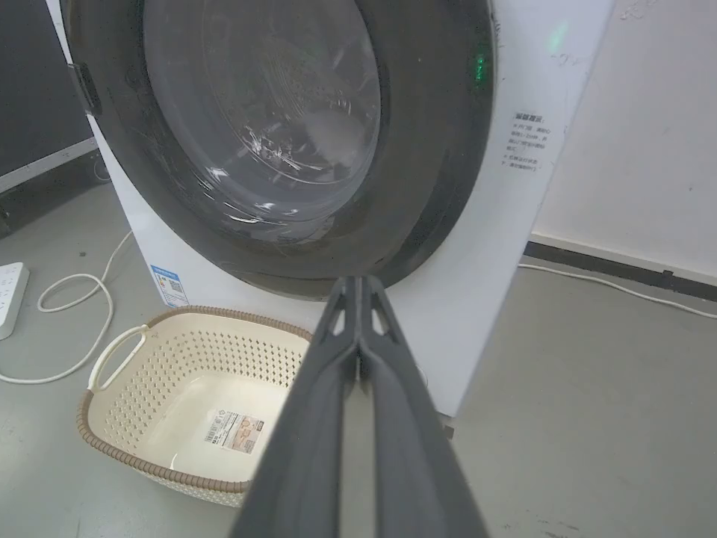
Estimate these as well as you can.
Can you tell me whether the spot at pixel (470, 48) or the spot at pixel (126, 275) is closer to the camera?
the spot at pixel (470, 48)
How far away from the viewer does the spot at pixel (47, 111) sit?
963 millimetres
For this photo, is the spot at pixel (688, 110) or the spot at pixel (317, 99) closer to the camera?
the spot at pixel (317, 99)
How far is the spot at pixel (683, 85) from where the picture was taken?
642 millimetres
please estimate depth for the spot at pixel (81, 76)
415 millimetres
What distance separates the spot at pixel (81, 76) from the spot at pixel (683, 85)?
949 millimetres
